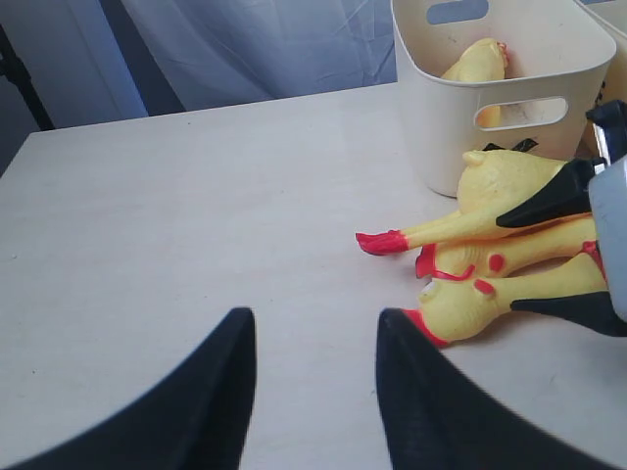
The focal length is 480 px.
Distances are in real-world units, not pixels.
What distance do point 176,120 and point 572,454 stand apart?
707mm

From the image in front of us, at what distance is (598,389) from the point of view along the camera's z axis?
35.9cm

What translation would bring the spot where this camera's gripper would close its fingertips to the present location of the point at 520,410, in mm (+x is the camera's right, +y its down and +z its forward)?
(150, 112, 235)

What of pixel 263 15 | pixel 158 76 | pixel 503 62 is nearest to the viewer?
pixel 503 62

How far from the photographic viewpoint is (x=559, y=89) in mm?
413

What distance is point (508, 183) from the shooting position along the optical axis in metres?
0.41

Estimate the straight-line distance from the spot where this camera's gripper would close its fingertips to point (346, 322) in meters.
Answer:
0.31

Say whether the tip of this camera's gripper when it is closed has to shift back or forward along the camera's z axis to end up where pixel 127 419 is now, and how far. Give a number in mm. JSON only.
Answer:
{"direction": "back", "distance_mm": 49}

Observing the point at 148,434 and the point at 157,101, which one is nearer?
the point at 148,434

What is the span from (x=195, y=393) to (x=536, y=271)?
1.384ft

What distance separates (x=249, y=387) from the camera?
111 mm

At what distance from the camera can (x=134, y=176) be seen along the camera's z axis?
62.2 cm

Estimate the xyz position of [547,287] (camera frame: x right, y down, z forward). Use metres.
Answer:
(0.187, 0.059, 0.388)

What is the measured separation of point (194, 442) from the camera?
0.216 ft

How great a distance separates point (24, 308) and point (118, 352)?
12.5 centimetres

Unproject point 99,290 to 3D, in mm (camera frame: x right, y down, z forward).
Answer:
(-214, 78, 489)

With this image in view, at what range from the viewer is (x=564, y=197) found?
1.055 ft

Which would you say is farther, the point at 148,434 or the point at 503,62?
the point at 503,62

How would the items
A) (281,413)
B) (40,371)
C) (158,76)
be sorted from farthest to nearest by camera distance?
(158,76) → (40,371) → (281,413)

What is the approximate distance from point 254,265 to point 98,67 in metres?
0.73

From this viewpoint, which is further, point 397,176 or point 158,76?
point 158,76

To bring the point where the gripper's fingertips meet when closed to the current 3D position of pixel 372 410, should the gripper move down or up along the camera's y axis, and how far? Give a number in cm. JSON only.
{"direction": "down", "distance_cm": 11.8}

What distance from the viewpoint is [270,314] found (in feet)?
1.45

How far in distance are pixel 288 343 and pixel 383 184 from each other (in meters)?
0.22

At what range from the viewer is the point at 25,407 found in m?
0.40

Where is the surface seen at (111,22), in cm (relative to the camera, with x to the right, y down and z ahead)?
(-37.8, -36.0, 91.7)

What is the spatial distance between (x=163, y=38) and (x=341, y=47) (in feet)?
1.14
